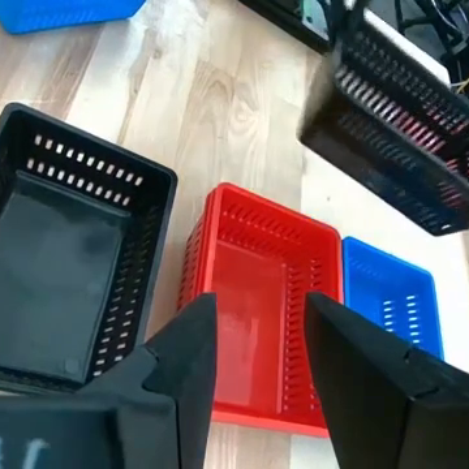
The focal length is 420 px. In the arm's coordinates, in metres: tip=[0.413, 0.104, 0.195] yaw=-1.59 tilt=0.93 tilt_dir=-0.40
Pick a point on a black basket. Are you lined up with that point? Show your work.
Black basket: pixel (22, 318)
Spot straight below the gripper: (96, 393)
Gap right in the picture ≈ -0.052 m
Gap up in the picture ≈ 0.038 m
Picture right, in the arm's axes = (cos(yaw), sin(yaw)) = (cos(-1.59), sin(-1.59)) = (-0.019, -1.000)
Picture up, in the arm's axes = (-sin(yaw), cos(yaw)) = (1.000, -0.019)
Move = gap right · picture right + gap up · picture up = -0.052 · (-0.019, -1.000) + 0.038 · (1.000, -0.019) = (0.039, 0.051) m
Target = tip + move = (0.413, 0.104) + (0.039, 0.051) = (0.452, 0.155) m
Length of the move = √(0.039² + 0.051²) = 0.064 m
Lined up (within 0.02 m)? 0.064 ≥ 0.02, so no
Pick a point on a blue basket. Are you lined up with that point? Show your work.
Blue basket: pixel (390, 287)
Spot straight below the gripper: (96, 393)
Gap right in the picture ≈ 0.255 m
Gap up in the picture ≈ 0.108 m
Picture right, in the arm's axes = (cos(yaw), sin(yaw)) = (cos(-1.59), sin(-1.59)) = (-0.019, -1.000)
Picture up, in the arm's axes = (-sin(yaw), cos(yaw)) = (1.000, -0.019)
Move = gap right · picture right + gap up · picture up = 0.255 · (-0.019, -1.000) + 0.108 · (1.000, -0.019) = (0.103, -0.257) m
Target = tip + move = (0.413, 0.104) + (0.103, -0.257) = (0.516, -0.153) m
Length of the move = √(0.103² + (-0.257)²) = 0.277 m
Lined up (within 0.02 m)? 0.277 ≥ 0.02, so no
